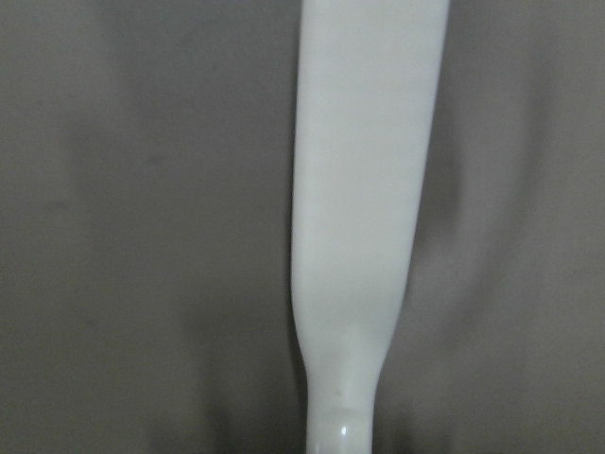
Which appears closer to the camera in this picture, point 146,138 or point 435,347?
point 146,138

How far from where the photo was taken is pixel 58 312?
0.246m

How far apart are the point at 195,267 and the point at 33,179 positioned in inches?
3.74

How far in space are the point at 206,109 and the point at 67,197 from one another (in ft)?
0.288

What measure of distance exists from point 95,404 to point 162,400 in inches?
1.57

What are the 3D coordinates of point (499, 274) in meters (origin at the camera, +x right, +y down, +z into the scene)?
(0.109, 0.027, 0.243)

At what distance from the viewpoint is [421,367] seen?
0.257m

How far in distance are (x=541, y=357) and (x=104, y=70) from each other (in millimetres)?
286

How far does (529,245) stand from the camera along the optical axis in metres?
0.239

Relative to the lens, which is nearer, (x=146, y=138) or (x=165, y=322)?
(x=146, y=138)

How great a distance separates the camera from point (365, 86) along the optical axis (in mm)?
185

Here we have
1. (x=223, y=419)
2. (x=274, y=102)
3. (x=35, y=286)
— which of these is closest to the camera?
(x=274, y=102)

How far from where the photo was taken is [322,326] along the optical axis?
0.684 ft

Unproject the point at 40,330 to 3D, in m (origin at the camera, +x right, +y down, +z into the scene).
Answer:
(-0.150, 0.060, 0.249)

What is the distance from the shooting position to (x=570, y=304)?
24.8cm

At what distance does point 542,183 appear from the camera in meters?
0.231

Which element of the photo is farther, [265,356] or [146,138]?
[265,356]

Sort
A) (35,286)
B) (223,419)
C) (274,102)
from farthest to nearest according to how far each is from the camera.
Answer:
(223,419)
(35,286)
(274,102)

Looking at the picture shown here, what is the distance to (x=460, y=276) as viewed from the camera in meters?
0.243

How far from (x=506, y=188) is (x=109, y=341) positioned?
9.30 inches

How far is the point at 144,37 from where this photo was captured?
8.33 inches

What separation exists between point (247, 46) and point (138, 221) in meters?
0.107

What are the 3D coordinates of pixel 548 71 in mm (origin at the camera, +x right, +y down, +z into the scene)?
(122, -77, 218)
